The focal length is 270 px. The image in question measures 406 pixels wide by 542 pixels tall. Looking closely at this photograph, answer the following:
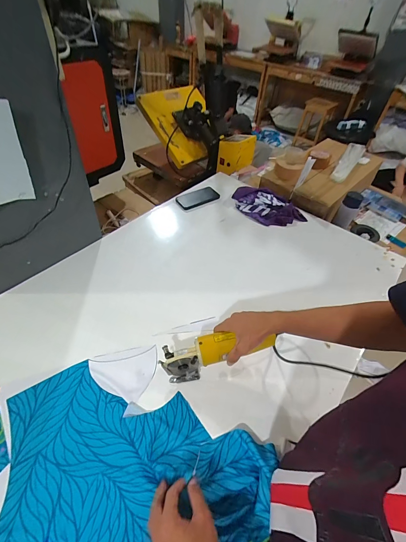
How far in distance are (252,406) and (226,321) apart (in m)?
0.189

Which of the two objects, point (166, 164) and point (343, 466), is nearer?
point (343, 466)

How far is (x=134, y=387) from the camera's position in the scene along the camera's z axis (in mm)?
579

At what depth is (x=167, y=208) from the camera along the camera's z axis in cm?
99.2

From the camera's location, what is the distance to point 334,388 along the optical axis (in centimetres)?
58.7

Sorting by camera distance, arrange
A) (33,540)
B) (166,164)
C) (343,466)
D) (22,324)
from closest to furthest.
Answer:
1. (343,466)
2. (33,540)
3. (22,324)
4. (166,164)

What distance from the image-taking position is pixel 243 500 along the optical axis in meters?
0.461

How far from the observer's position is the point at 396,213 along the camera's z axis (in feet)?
3.743

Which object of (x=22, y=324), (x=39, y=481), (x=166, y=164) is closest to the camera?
(x=39, y=481)

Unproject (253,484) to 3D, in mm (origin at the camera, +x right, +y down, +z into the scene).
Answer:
(89, 376, 478)

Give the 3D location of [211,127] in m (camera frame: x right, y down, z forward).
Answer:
(0.041, -0.713, 1.340)

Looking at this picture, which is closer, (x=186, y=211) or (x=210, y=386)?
(x=210, y=386)

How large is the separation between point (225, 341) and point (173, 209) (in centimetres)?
60.6

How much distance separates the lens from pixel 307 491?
313mm

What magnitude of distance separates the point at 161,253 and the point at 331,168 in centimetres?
81.5

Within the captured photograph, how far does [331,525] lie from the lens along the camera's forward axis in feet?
0.879

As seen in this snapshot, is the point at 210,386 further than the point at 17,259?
No

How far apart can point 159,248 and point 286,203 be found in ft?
1.641

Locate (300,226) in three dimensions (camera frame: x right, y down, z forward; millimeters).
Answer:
(348, -158, 967)

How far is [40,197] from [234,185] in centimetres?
72.4

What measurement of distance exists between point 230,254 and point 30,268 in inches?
24.33

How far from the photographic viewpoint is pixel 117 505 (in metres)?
0.449

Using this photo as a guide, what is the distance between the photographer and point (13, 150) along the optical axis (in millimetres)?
572
